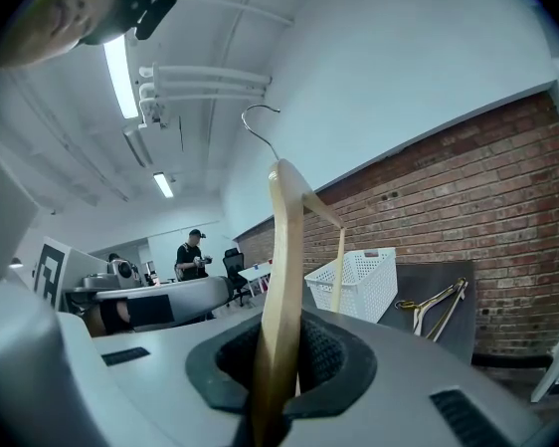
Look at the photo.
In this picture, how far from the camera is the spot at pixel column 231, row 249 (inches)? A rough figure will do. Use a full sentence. In this image, the depth of the spot at pixel column 231, row 249 is roughly 132in.
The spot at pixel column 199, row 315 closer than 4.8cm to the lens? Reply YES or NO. NO
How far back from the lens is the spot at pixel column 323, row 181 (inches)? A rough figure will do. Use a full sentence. Relative to the camera, the spot at pixel column 323, row 181 sits at a depth of 43in.
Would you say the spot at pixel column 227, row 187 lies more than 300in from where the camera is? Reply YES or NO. NO
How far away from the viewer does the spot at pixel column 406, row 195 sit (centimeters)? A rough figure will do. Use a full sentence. The spot at pixel column 406, row 195 has a depth from the camera of 71cm.
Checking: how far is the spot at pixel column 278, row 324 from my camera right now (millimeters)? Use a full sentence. Looking through the camera, the spot at pixel column 278, row 324 is about 77mm away.
